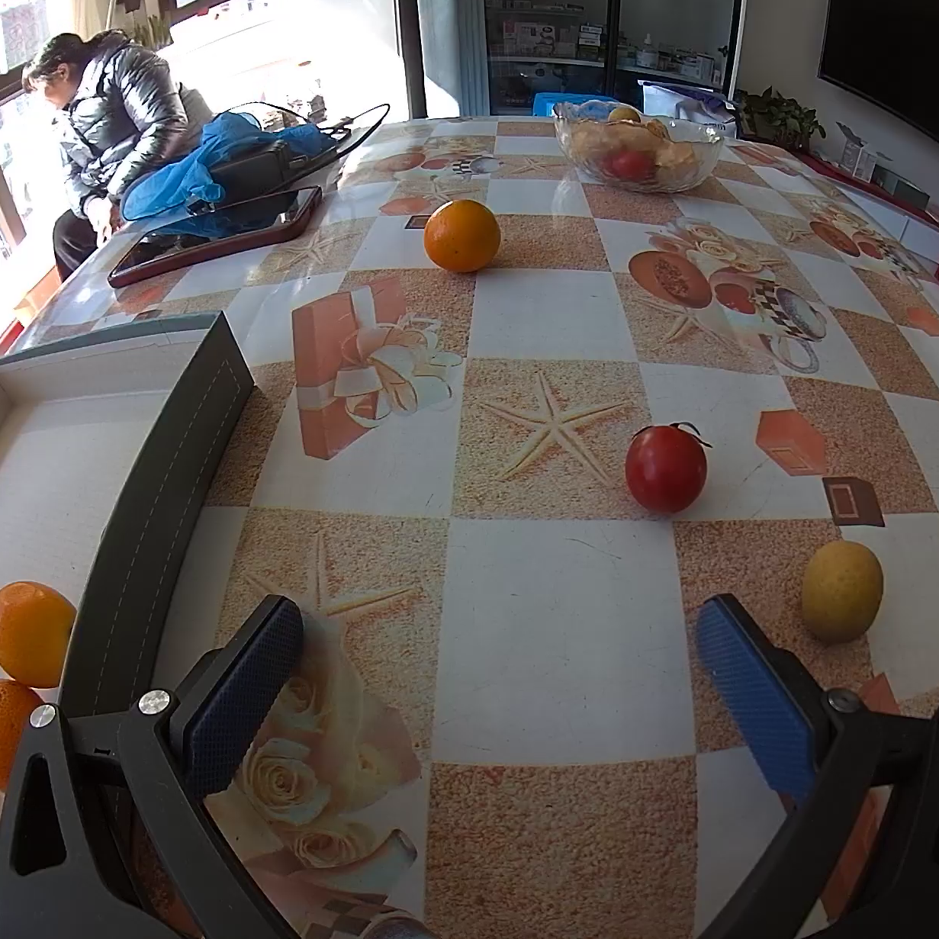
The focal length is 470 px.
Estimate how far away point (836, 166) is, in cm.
134.3
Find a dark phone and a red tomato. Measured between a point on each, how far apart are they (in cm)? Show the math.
Dark phone: pixel (217, 236), depth ≈ 23.7 cm
Red tomato: pixel (664, 468), depth ≈ 11.6 cm
Offset in the image plane ≈ 27.0 cm
Depth offset = 23.7 - 11.6 = 12.1 cm
Total distance = sqrt(offset in the image plane^2 + depth offset^2) = sqrt(27.0^2 + 12.1^2) = 29.6 cm
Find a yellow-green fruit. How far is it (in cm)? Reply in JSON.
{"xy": [842, 590], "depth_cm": 9.2}
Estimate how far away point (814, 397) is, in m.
0.156
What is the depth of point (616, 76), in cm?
120.1
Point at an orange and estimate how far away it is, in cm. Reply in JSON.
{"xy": [462, 236], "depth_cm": 18.0}
